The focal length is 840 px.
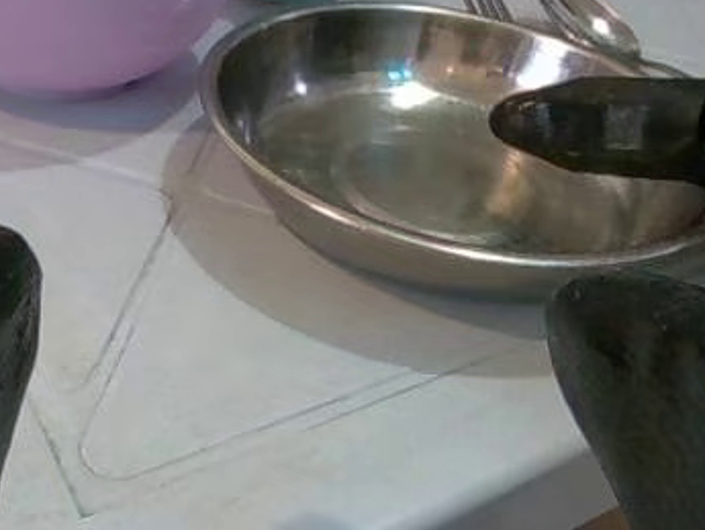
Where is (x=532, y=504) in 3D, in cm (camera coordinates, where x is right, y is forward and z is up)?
(3.9, 19.1, -5.2)

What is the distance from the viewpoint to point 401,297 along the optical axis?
22.8 centimetres

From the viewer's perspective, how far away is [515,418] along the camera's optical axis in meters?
0.198

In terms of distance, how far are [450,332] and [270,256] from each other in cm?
5.4

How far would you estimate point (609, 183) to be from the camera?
0.936 ft

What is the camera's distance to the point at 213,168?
0.868ft

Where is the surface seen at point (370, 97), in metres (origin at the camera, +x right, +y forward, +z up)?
(0.006, 0.308, 0.062)

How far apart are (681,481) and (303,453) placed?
0.109 meters

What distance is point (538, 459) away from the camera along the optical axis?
0.189 meters

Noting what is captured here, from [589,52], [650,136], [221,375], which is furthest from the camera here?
[589,52]

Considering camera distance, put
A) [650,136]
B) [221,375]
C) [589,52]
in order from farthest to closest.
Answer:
[589,52]
[650,136]
[221,375]

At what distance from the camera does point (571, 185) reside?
0.287 metres

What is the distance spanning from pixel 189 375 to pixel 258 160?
67 mm

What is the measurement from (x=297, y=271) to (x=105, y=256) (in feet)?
0.174

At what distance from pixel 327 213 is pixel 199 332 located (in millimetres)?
46

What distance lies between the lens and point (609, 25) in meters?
0.383

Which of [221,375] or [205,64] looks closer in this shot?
[221,375]

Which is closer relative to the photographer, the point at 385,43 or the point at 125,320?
the point at 125,320

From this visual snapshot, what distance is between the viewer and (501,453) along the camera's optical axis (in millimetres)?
188

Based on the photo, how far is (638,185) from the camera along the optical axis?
278mm

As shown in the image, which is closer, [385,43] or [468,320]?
[468,320]

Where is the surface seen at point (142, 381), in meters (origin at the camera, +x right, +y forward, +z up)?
(-0.049, 0.190, -0.027)

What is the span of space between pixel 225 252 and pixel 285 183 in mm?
26
